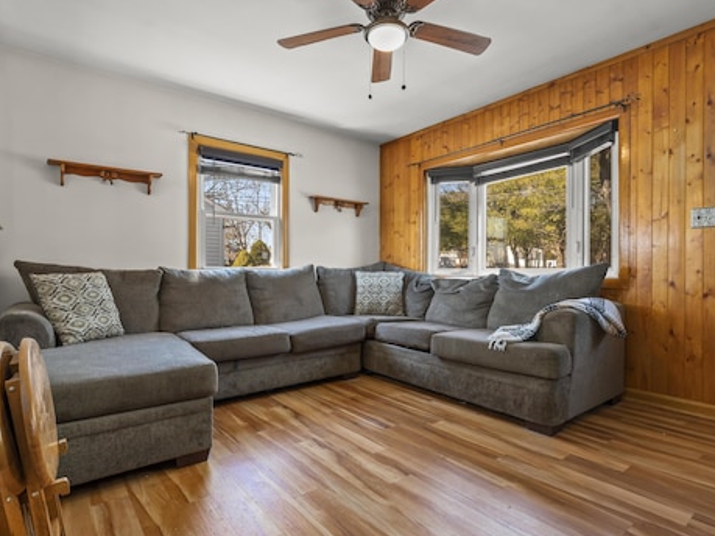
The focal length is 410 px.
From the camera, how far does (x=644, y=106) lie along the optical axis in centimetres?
290

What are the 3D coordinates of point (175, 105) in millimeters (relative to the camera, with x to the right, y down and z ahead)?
(-1587, -1416, 3723)

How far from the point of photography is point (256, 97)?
3.83 meters

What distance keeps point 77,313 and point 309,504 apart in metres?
2.00

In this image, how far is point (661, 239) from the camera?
109 inches

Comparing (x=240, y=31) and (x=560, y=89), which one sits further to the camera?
(x=560, y=89)

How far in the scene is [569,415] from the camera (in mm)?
2299

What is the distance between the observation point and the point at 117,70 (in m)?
3.39

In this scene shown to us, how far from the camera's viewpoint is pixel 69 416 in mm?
1704

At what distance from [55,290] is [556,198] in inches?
154

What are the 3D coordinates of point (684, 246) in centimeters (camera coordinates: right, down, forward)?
(219, -14, 266)

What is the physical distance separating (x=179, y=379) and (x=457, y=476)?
1.38 metres

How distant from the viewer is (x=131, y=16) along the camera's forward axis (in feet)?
8.73

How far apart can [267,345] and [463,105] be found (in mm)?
2863

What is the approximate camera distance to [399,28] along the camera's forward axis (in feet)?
7.45

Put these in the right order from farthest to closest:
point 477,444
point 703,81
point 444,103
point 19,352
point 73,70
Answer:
point 444,103 > point 73,70 > point 703,81 > point 477,444 > point 19,352

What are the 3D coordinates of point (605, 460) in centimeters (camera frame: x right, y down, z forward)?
(124, 96, 194)

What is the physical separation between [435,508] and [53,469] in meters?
1.29

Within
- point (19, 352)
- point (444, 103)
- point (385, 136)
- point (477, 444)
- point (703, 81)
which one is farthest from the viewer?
point (385, 136)

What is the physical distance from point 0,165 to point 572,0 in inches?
154

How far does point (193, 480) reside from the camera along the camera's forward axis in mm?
1821

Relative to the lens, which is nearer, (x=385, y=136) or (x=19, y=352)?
(x=19, y=352)

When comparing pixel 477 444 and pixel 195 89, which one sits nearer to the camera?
pixel 477 444
